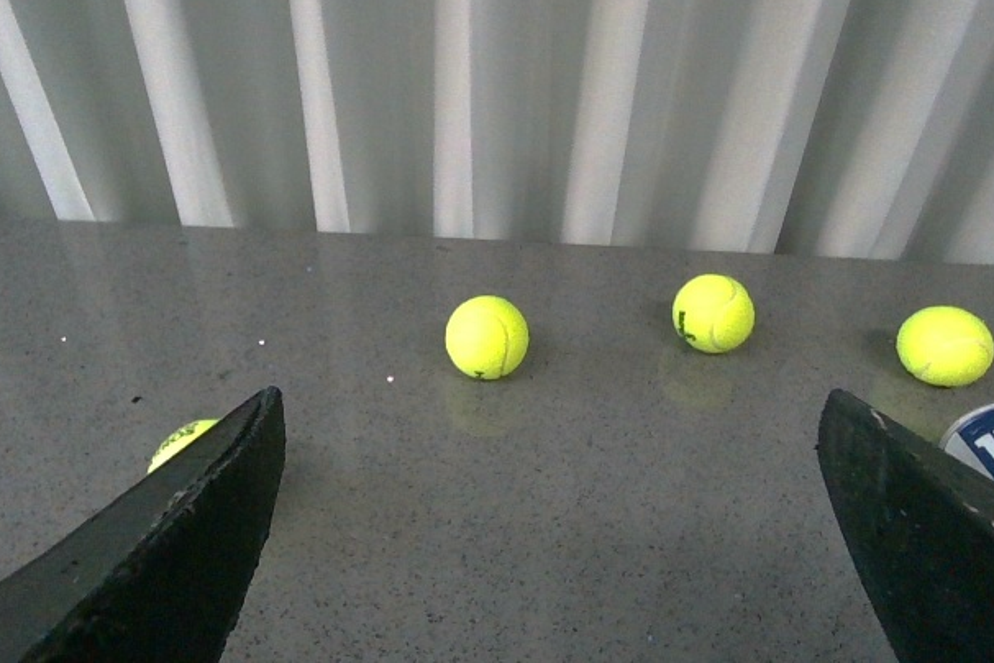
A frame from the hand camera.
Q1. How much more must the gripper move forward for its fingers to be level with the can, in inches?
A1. 8.0 in

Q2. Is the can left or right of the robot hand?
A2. Right

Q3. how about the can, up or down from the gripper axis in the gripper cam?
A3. Down

